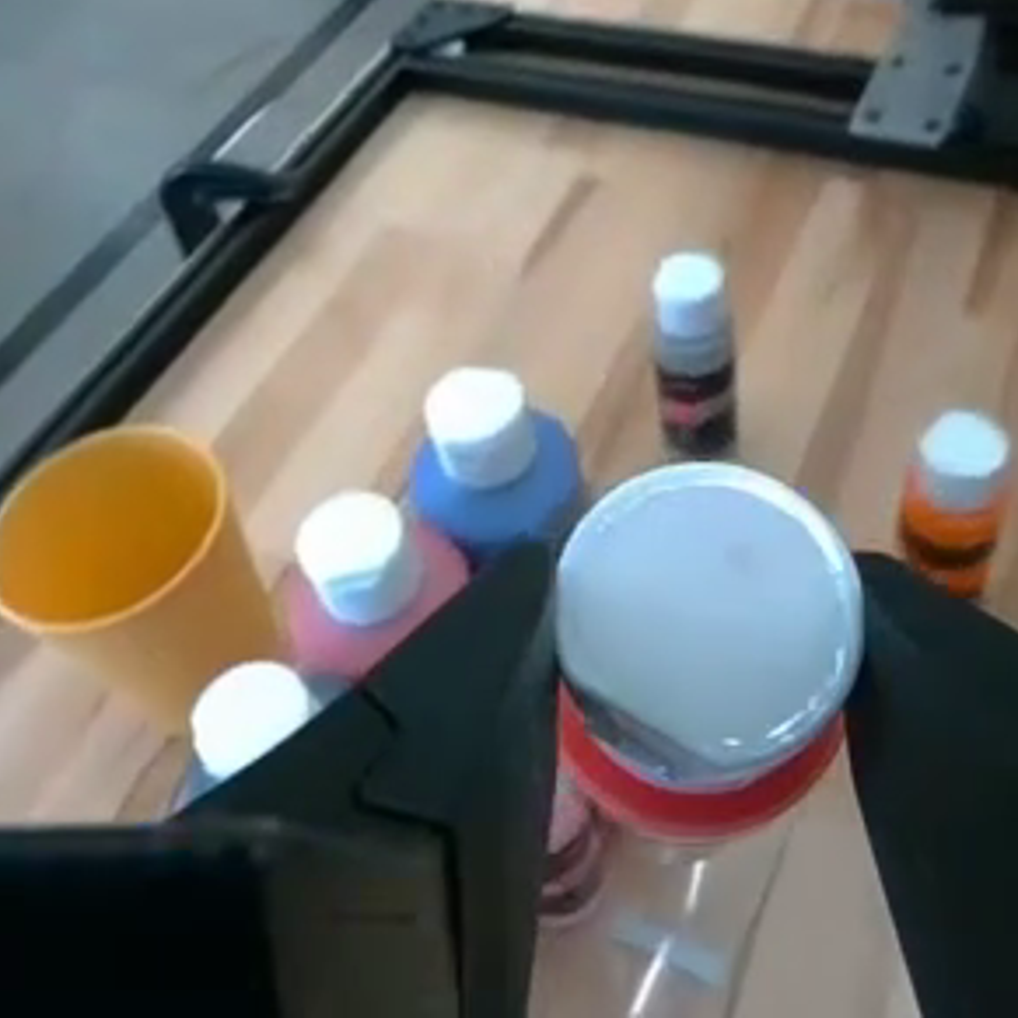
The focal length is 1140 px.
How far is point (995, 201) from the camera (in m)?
0.584
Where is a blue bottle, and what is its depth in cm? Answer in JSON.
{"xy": [495, 460], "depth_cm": 30.4}
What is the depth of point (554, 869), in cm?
33.2
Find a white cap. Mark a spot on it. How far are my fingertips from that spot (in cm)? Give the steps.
Where the fingertips would meet: at (699, 597), depth ≈ 11.0 cm
White cap: at (355, 543), depth ≈ 27.9 cm
Forward = object depth - fingertip depth = 27.9 - 11.0 = 16.9 cm
Right of the fingertips ≈ -6.9 cm
Down from the fingertips ≈ 1.6 cm
Total distance = √(forward² + right² + down²) = √(16.9² + (-6.9)² + 1.6²) = 18.3 cm
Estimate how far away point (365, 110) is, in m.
0.681
